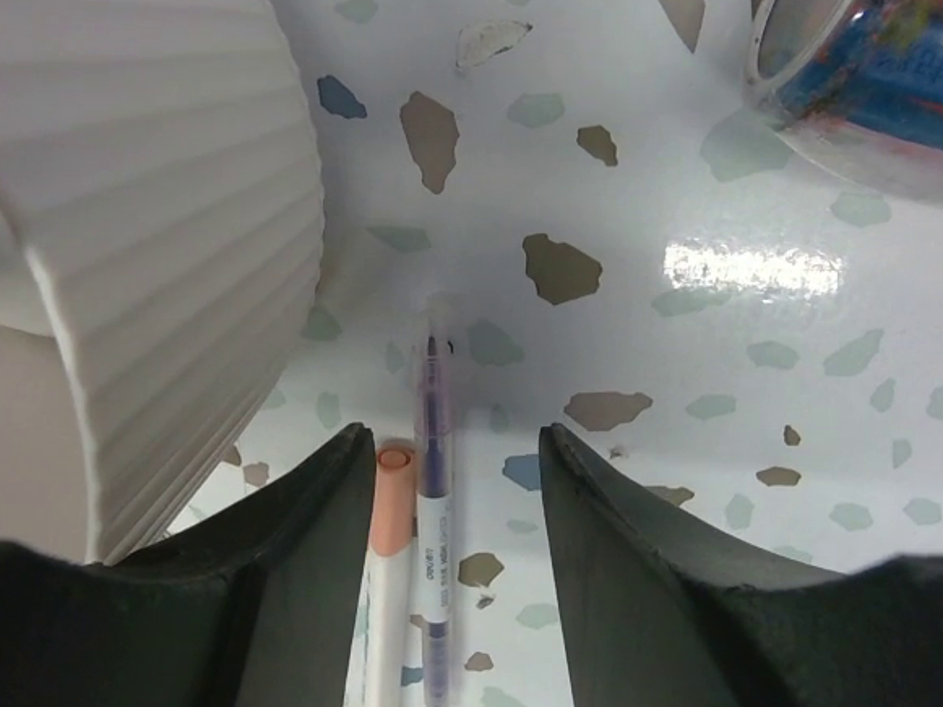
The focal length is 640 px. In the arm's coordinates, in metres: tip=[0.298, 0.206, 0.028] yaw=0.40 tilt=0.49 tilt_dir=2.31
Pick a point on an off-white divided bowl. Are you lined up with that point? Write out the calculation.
Off-white divided bowl: pixel (125, 96)
Going straight down, the gripper lands at: (467, 404)
Error right in the picture ≈ -0.030 m
Error up in the picture ≈ 0.076 m
Picture right, in the arm's axes = (cos(yaw), sin(yaw)) = (cos(0.40), sin(0.40)) = (0.921, 0.389)
Picture up, in the arm's axes = (-sin(yaw), cos(yaw)) = (-0.389, 0.921)
Move = error right · picture right + error up · picture up = -0.030 · (0.921, 0.389) + 0.076 · (-0.389, 0.921) = (-0.057, 0.058) m
New position = tip + move = (0.298, 0.206) + (-0.057, 0.058) = (0.241, 0.264) m
Length of the move = √((-0.057)² + 0.058²) = 0.081 m
Lined up (within 0.02 m)? 0.081 ≥ 0.02, so no
